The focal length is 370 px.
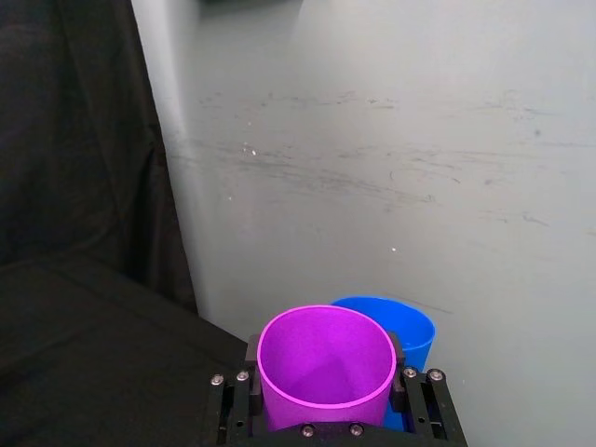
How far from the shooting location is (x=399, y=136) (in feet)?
1.89

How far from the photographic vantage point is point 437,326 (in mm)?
634

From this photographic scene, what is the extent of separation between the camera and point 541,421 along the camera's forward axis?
0.57 m

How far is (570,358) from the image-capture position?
0.52 meters

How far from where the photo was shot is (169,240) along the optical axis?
0.90m

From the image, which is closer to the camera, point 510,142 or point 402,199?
point 510,142

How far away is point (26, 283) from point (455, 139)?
2.421 ft

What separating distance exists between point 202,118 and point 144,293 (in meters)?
0.43

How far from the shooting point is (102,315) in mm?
534

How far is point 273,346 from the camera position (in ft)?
0.52

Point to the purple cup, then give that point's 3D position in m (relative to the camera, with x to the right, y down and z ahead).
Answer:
(326, 368), at (0.013, 0.067, 0.169)

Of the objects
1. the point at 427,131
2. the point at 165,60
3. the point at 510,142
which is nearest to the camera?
the point at 510,142

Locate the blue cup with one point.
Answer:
(400, 328)

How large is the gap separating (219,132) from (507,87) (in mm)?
568

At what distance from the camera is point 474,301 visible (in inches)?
22.81

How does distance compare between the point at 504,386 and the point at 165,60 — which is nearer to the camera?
the point at 504,386

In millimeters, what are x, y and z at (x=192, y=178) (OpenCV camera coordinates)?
(-266, -116, 930)

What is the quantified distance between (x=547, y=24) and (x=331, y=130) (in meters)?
0.33

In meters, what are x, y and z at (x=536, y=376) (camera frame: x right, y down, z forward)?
(0.367, 0.234, 0.556)
